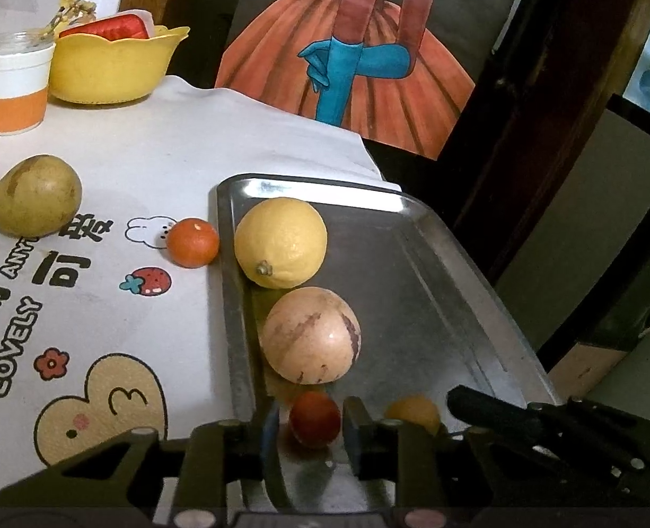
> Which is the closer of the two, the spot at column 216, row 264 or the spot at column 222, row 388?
The spot at column 222, row 388.
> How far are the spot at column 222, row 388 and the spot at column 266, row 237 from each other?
About 3.4 inches.
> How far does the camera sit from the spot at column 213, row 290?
About 8.9 inches.
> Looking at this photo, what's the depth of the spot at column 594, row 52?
About 25.2 inches.
